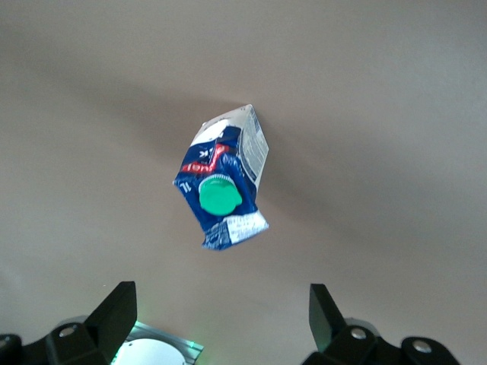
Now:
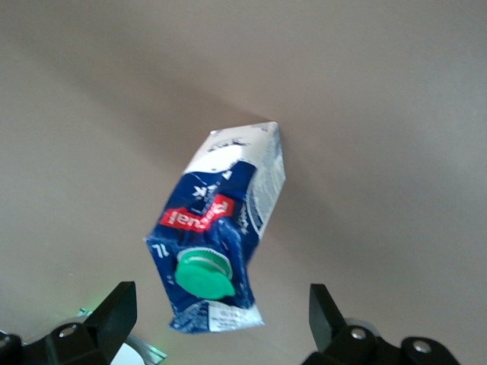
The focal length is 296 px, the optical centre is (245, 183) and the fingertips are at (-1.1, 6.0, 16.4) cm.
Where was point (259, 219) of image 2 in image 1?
[253, 173]
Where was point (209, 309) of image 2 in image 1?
[228, 226]
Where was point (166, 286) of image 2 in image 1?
[195, 212]
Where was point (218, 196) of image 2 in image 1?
[217, 145]
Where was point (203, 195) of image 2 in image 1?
[206, 155]
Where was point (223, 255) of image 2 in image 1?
[228, 177]
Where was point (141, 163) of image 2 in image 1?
[150, 164]
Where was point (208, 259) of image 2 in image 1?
[219, 181]
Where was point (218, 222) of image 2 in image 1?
[220, 157]
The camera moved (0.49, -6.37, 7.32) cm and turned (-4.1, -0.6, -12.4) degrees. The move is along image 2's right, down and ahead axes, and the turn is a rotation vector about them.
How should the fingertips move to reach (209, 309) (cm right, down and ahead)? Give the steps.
Same point in image 1: (228, 226)
Lens distortion: small
Corrected for the turn = (228, 226) rotated by (4.1, 0.6, 12.4) degrees = (225, 200)
Disparity in y = 200 - 309 = -109 px
Pixels from centre = 200 - 183 = 17 px
Depth = (focal length × move down - pixels from centre × move ahead) / disparity = (296 × (-6.37) - 17 × 7.32) / (-109) = (-1885.52 - 124.44) / (-109) = -2009.96 / (-109) = 18.4 cm
Right of the camera = (x - centre x) × depth / focal length = (209 - 245) × 18.4 / 296 = -2.2 cm
Down from the camera = (y - centre y) × depth / focal length = (309 - 183) × 18.4 / 296 = 7.8 cm
Offset = (right, down, depth) - fingertips = (-2.2, 7.8, 18.4) - (-1.1, 6.0, 16.4) = (-1.1, 1.8, 2.0) cm
Is that point where the fingertips would close? no
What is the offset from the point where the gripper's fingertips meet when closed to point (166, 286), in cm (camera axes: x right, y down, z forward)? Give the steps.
Same point in image 1: (195, 212)
Lens distortion: small
Corrected for the turn = (195, 212) rotated by (4.1, 0.6, 12.4) degrees = (196, 180)
Disparity in y = 180 - 286 = -106 px
Pixels from centre = 180 - 183 = -3 px
Depth = (focal length × move down - pixels from centre × move ahead) / disparity = (296 × (-6.37) - (-3) × 7.32) / (-106) = (-1885.52 - (-21.96)) / (-106) = -1863.56 / (-106) = 17.6 cm
Right of the camera = (x - centre x) × depth / focal length = (166 - 245) × 17.6 / 296 = -4.7 cm
Down from the camera = (y - centre y) × depth / focal length = (286 - 183) × 17.6 / 296 = 6.1 cm
Offset = (right, down, depth) - fingertips = (-4.7, 6.1, 17.6) - (-1.1, 6.0, 16.4) = (-3.6, 0.1, 1.2) cm
Is that point where the fingertips would close? maybe
